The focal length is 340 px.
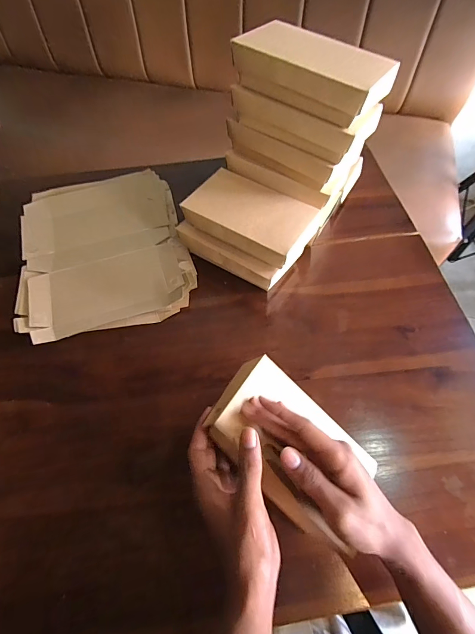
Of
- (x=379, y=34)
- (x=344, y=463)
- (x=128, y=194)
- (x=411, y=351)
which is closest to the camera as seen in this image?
(x=344, y=463)

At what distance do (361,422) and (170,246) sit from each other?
0.412 m

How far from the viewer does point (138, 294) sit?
0.548 m

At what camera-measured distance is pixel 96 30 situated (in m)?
1.276

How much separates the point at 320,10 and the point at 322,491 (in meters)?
1.403

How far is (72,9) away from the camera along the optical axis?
4.092 feet

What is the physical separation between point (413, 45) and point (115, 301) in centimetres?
126.7

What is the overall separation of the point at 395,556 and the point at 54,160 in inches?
54.43

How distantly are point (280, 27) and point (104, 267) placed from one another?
43.5 centimetres

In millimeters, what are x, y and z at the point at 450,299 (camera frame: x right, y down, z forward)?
(355, -28, 571)

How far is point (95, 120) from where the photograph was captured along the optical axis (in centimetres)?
132.1

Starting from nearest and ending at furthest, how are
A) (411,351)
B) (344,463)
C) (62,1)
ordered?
(344,463) < (411,351) < (62,1)

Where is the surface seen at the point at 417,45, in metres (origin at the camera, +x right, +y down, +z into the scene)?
(0.576, -0.871, 1.099)

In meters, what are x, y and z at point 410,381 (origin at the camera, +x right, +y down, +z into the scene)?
(0.251, 0.094, 0.498)

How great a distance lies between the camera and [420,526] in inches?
16.12

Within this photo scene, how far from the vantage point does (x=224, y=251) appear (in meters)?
0.528

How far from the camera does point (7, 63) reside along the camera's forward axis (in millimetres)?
1432

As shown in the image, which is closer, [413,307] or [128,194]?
[413,307]

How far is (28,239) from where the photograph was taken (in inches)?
24.01

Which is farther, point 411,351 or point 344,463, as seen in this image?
point 411,351

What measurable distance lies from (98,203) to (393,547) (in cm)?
68.3

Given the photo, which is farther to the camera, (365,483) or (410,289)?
(410,289)

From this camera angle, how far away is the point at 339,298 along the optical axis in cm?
56.8
